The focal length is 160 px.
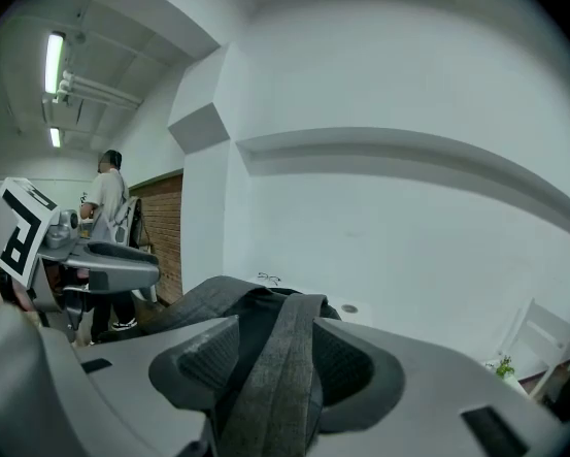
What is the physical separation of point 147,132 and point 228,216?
1.75 m

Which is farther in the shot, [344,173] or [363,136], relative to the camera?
[344,173]

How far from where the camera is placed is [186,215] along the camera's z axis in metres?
0.90

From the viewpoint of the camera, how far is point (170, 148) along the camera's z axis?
1081 mm

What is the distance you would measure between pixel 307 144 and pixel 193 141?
2.211ft

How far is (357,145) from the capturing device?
0.68 m

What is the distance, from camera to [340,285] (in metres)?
0.73

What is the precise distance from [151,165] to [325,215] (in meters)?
1.72

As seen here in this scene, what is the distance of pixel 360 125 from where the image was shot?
54.9cm

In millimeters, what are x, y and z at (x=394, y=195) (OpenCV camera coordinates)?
(496, -156, 635)

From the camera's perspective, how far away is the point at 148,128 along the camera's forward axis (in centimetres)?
128.5

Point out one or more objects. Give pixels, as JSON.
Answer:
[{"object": "wide grey strap", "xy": [276, 398]}, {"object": "person", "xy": [107, 202]}]

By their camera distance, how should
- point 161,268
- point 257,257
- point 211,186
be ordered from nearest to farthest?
point 211,186 < point 257,257 < point 161,268

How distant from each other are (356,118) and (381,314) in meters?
0.90

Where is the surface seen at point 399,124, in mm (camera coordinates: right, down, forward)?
(459, -420, 494)

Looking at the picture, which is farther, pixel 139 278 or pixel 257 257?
pixel 257 257

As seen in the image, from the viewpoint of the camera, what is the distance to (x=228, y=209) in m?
0.78

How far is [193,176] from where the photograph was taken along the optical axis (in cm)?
85.8
